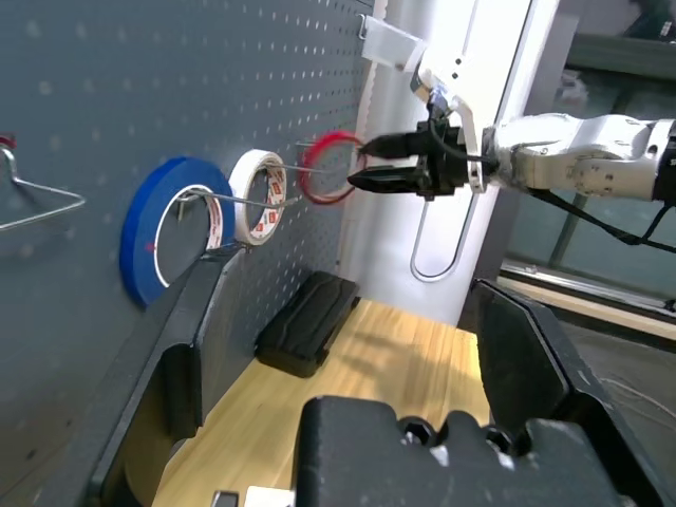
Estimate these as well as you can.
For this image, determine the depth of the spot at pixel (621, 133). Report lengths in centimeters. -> about 36.2 cm
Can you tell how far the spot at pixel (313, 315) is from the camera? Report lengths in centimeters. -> about 55.4 cm
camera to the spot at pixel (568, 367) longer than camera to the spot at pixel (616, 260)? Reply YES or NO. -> NO
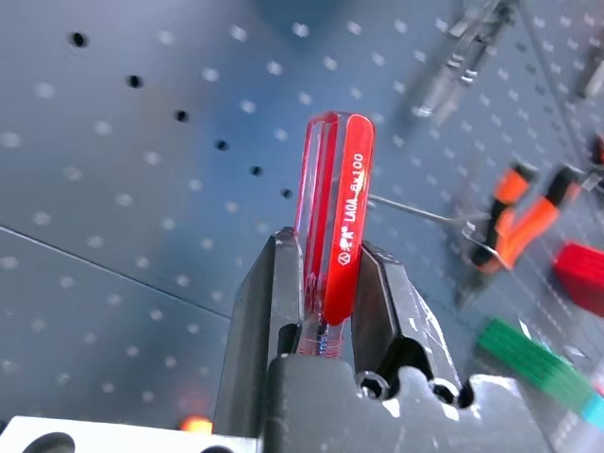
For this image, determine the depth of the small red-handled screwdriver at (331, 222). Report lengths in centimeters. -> about 10.3 cm
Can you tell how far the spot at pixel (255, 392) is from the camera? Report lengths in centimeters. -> about 6.5 cm
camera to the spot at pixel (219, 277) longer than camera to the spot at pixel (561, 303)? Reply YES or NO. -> NO
